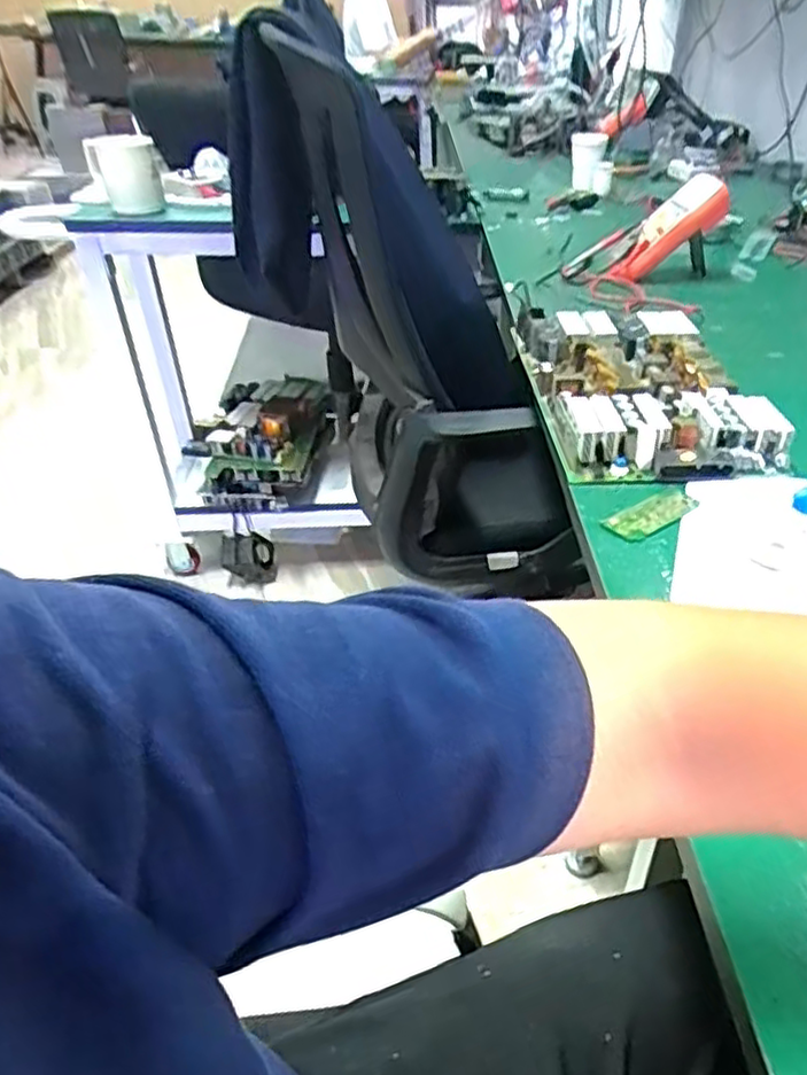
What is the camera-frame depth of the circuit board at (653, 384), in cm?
76.6
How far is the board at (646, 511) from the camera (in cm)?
59.7
